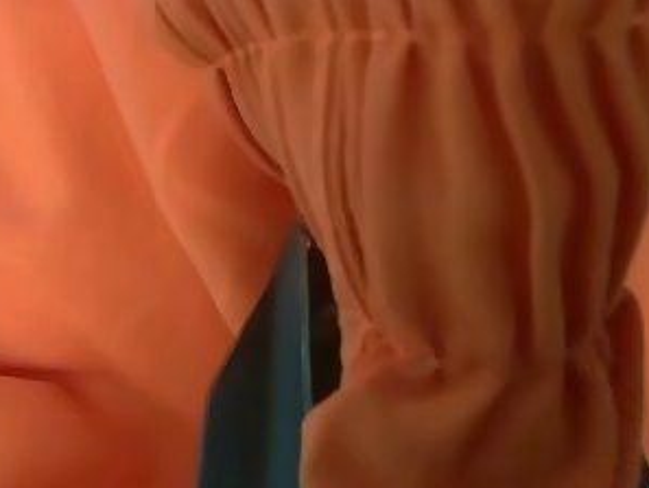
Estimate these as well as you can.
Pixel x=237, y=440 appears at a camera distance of 7.0 centimetres.
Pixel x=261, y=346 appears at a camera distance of 7.3 centimetres.
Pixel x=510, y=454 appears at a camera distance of 6.8 centimetres.
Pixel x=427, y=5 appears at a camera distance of 6.8 centimetres.
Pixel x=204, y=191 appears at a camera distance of 9.6 centimetres.
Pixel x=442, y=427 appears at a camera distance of 6.7 centimetres.
